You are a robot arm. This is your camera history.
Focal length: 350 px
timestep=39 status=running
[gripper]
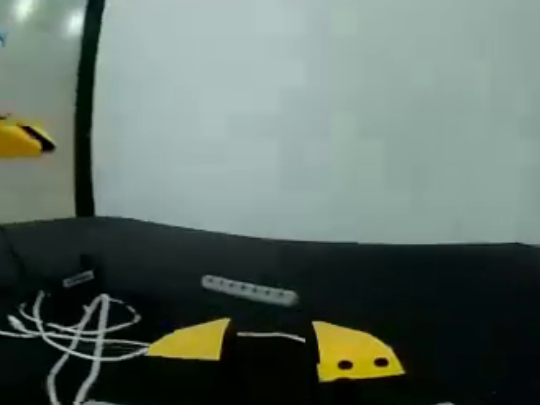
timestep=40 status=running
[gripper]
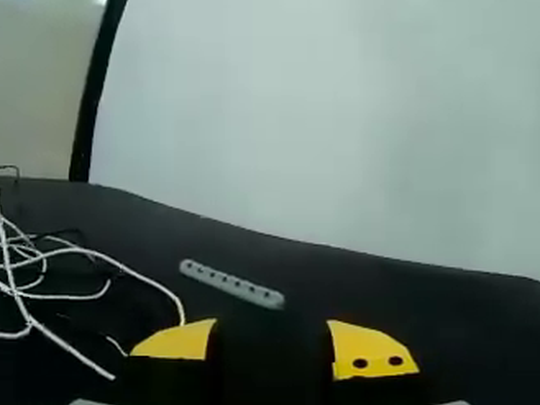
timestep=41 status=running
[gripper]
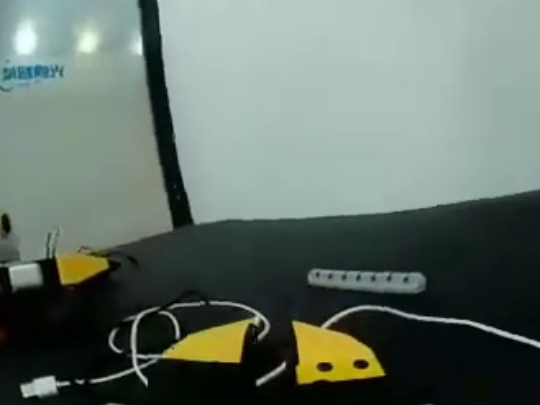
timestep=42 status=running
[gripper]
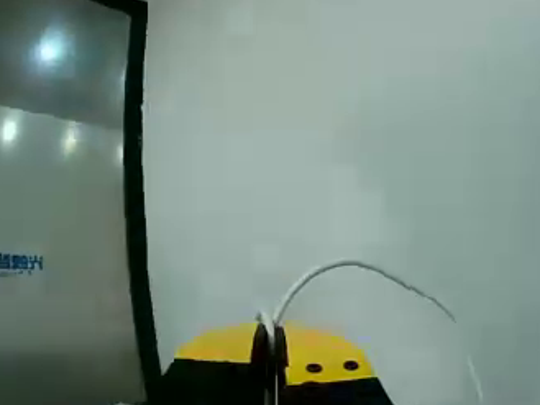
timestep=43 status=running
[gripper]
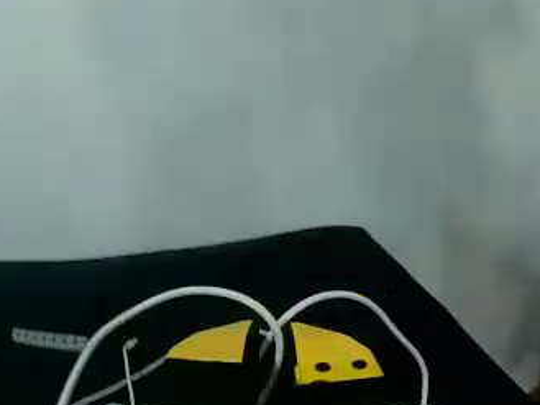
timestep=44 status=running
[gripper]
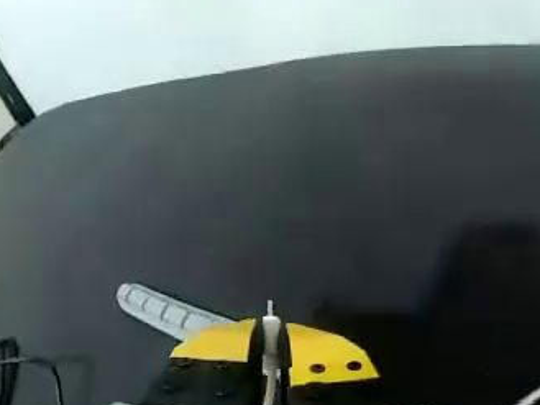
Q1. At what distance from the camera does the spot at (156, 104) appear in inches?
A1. 17.2 in or so.

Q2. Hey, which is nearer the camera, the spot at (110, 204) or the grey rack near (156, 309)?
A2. The grey rack near (156, 309) is closer.

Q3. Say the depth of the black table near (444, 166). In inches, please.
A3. The depth is 7.8 in.

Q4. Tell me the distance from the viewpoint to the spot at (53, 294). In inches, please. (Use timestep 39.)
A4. Roughly 13.4 in.

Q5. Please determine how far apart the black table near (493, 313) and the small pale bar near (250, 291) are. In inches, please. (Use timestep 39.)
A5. That's roughly 10.3 in.

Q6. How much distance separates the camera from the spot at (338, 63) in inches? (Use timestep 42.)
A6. I'd estimate 25.7 in.

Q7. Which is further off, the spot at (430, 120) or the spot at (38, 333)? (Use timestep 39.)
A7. The spot at (430, 120) is the farther one.

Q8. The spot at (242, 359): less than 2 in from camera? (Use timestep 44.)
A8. no

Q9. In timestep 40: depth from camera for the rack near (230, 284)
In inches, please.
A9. Maybe 13.1 in.

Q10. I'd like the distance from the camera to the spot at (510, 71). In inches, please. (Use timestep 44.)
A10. Somewhere near 9.3 in.

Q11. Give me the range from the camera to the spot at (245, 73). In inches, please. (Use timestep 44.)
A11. Around 16.2 in.

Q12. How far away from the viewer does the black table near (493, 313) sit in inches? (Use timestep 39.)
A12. It's 10.9 in away.

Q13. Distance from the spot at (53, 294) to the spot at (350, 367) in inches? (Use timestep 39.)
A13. Around 15.0 in.

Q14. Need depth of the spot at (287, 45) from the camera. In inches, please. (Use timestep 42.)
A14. Approximately 29.0 in.

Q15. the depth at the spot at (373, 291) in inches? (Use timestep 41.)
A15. It's roughly 11.3 in from the lens.

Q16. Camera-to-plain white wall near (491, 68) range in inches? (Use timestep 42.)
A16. I'd estimate 18.1 in.

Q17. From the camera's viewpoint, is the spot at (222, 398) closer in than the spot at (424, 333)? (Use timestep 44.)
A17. yes

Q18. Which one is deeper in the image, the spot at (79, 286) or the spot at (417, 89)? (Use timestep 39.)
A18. The spot at (417, 89) is deeper.

